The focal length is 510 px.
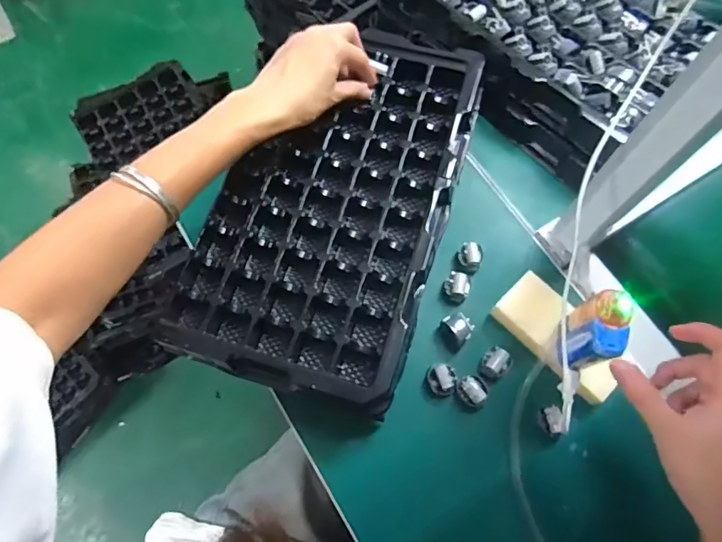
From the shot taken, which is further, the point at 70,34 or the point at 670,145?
the point at 70,34

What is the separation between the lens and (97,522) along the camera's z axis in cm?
107.1

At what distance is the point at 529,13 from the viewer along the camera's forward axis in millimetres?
538

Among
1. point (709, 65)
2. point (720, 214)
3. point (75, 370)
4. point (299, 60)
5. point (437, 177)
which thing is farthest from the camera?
point (75, 370)

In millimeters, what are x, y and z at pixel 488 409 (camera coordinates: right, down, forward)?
(114, 124, 454)

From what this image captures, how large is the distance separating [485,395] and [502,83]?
1.067 ft

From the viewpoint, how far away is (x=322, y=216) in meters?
0.462

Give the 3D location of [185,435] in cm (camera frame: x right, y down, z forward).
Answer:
(-39.7, 37.2, 115.2)

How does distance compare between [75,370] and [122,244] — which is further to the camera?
[75,370]

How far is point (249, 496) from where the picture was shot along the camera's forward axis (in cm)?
52.7

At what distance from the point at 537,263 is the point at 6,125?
180.7cm

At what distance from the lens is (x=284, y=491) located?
518 millimetres

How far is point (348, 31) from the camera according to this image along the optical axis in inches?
18.17

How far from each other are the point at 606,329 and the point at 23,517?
38.6 cm

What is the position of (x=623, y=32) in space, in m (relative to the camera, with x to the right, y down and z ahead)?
(0.271, -0.246, 0.524)

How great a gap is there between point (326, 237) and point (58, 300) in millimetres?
216

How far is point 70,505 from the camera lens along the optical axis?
1.088 m

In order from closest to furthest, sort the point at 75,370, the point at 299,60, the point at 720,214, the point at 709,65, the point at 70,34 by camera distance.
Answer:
the point at 709,65 → the point at 299,60 → the point at 720,214 → the point at 75,370 → the point at 70,34

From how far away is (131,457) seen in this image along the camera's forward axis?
3.697 ft

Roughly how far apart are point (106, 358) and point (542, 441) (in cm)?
98.0

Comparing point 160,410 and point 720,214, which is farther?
point 160,410

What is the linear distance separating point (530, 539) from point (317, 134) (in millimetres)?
401

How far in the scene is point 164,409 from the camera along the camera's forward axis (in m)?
1.159
